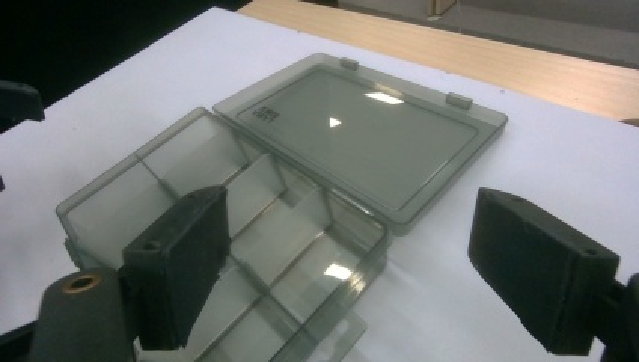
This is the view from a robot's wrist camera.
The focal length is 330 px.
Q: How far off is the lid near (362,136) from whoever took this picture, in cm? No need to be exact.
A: 27
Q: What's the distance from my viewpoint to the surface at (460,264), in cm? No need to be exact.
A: 19
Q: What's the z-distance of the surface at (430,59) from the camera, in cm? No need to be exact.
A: 35
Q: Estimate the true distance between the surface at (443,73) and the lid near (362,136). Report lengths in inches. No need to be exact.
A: 4
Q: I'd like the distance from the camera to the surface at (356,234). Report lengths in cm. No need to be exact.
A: 21
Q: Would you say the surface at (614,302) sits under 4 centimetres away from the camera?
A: no
